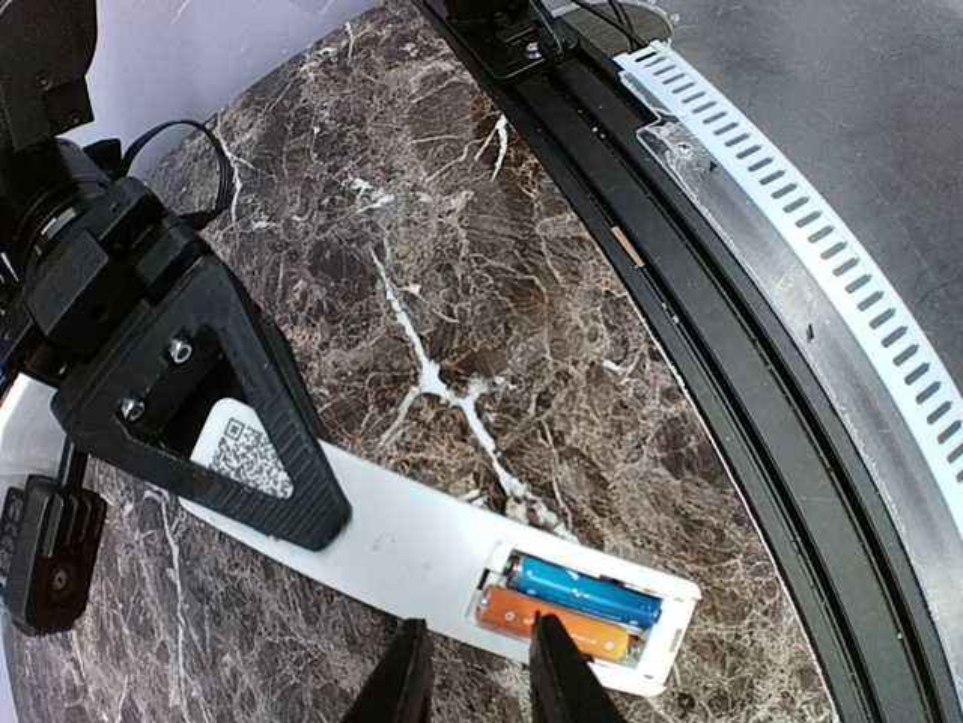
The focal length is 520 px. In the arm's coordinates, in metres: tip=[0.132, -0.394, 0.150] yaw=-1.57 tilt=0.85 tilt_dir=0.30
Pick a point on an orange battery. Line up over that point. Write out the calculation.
Orange battery: pixel (509, 610)
Where the gripper would land: (519, 620)
Gap right in the image: about -0.002 m
Gap up in the image: about 0.003 m
Image right, in the arm's axes = (cos(yaw), sin(yaw)) = (cos(-1.57), sin(-1.57)) = (0.001, -1.000)
Image up, in the arm's axes = (-sin(yaw), cos(yaw)) = (1.000, 0.001)
Move = gap right * image right + gap up * image up = -0.002 * (0.001, -1.000) + 0.003 * (1.000, 0.001) = (0.003, 0.002) m
Goal = tip + move = (0.132, -0.394) + (0.003, 0.002) = (0.135, -0.392) m
Length of the move = sqrt(0.003^2 + 0.002^2) = 0.004 m
Lined up before moving (within 0.02 m)? 0.004 < 0.02, so yes
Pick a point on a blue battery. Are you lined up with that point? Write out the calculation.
Blue battery: pixel (536, 579)
Where the gripper would land: (519, 620)
Gap right in the image: about 0.004 m
Gap up in the image: about 0.011 m
Image right, in the arm's axes = (cos(yaw), sin(yaw)) = (cos(-1.57), sin(-1.57)) = (0.001, -1.000)
Image up, in the arm's axes = (-sin(yaw), cos(yaw)) = (1.000, 0.001)
Move = gap right * image right + gap up * image up = 0.004 * (0.001, -1.000) + 0.011 * (1.000, 0.001) = (0.011, -0.004) m
Goal = tip + move = (0.132, -0.394) + (0.011, -0.004) = (0.143, -0.398) m
Length of the move = sqrt(0.011^2 + (-0.004)^2) = 0.012 m
Lined up (within 0.02 m)? 0.012 < 0.02, so yes
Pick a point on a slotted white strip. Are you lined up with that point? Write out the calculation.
Slotted white strip: pixel (656, 74)
Where the gripper would land: (519, 620)
Gap right in the image: about 0.086 m
Gap up in the image: about 0.298 m
Image right, in the arm's axes = (cos(yaw), sin(yaw)) = (cos(-1.57), sin(-1.57)) = (0.001, -1.000)
Image up, in the arm's axes = (-sin(yaw), cos(yaw)) = (1.000, 0.001)
Move = gap right * image right + gap up * image up = 0.086 * (0.001, -1.000) + 0.298 * (1.000, 0.001) = (0.298, -0.086) m
Goal = tip + move = (0.132, -0.394) + (0.298, -0.086) = (0.430, -0.480) m
Length of the move = sqrt(0.298^2 + (-0.086)^2) = 0.310 m
Lined up (within 0.02 m)? 0.310 >= 0.02, so no
